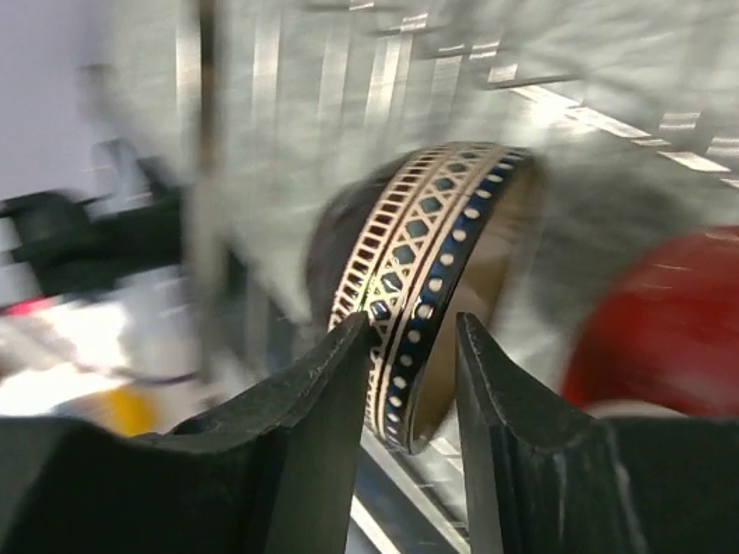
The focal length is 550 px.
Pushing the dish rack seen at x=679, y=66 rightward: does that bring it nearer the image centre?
no

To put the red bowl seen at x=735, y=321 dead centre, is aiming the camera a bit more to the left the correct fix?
no

